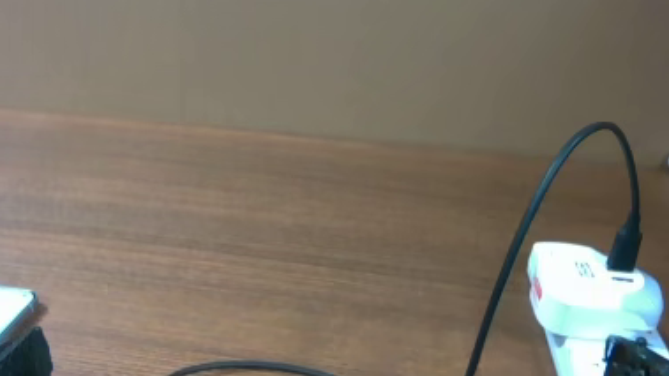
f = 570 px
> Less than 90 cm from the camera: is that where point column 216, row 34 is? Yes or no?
yes
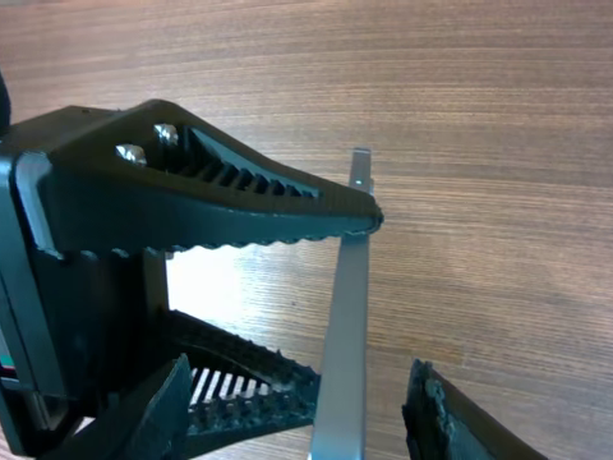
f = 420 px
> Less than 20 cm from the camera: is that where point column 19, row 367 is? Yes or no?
yes
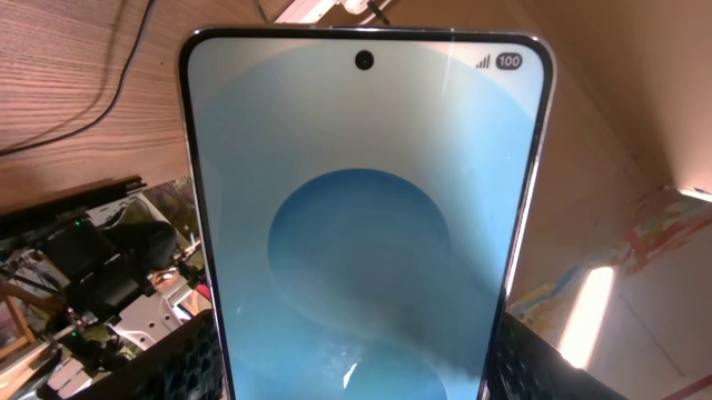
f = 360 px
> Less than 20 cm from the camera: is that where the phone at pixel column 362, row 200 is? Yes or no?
yes
